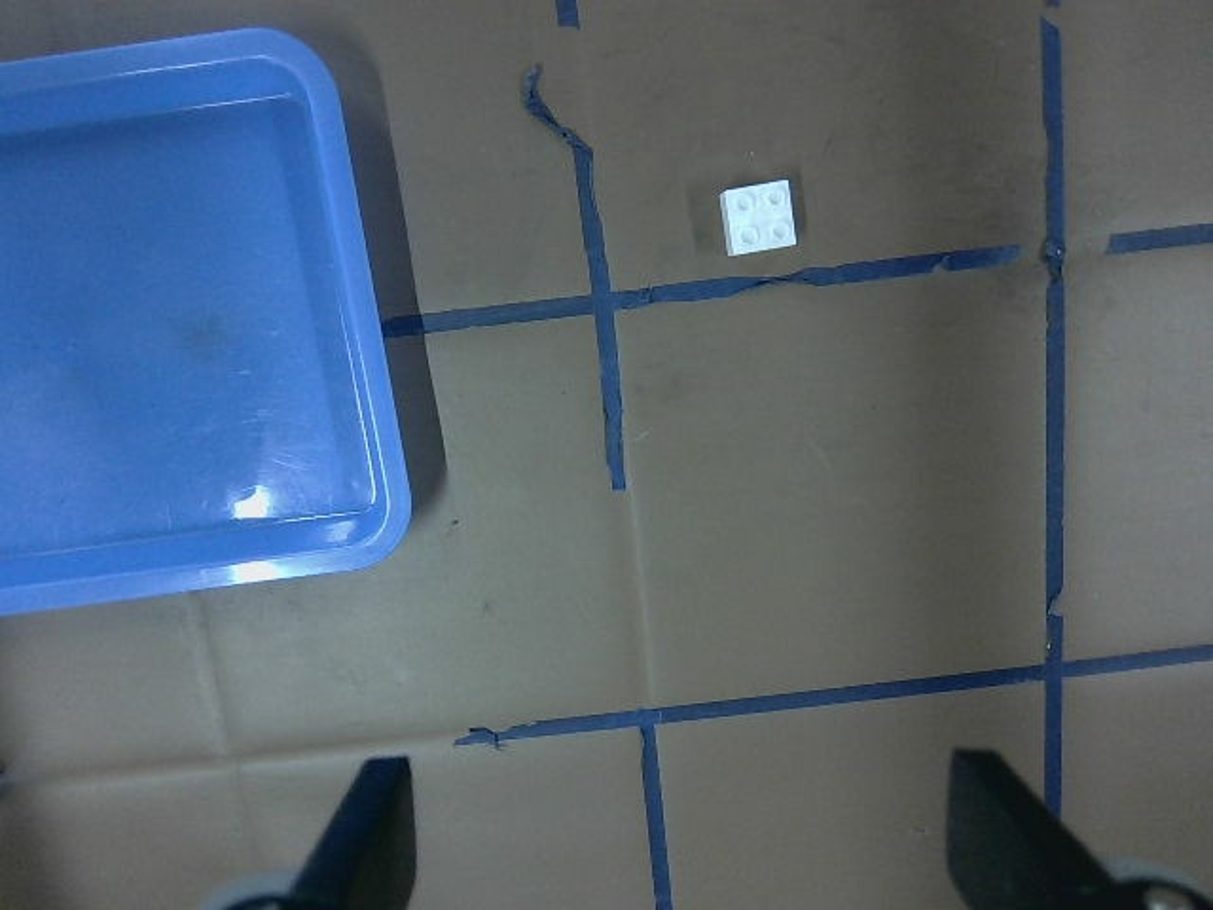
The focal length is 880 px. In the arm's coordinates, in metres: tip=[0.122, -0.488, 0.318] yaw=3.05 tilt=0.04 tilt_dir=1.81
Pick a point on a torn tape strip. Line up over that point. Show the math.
Torn tape strip: pixel (1151, 237)
Where the gripper would land: (625, 471)
Offset right in the image ≈ 0.278 m
Offset up in the image ≈ 0.118 m
Image right, in the arm's axes = (cos(yaw), sin(yaw)) = (cos(3.05), sin(3.05)) = (-0.996, 0.091)
Image up, in the arm's axes = (-sin(yaw), cos(yaw)) = (-0.091, -0.996)
Move = offset right * image right + offset up * image up = 0.278 * (-0.996, 0.091) + 0.118 * (-0.091, -0.996) = (-0.288, -0.092) m
Goal = tip + move = (0.122, -0.488) + (-0.288, -0.092) = (-0.166, -0.580) m
Distance to move = sqrt((-0.288)^2 + (-0.092)^2) = 0.302 m
Lined up to begin with (within 0.02 m)? 0.302 >= 0.02, so no
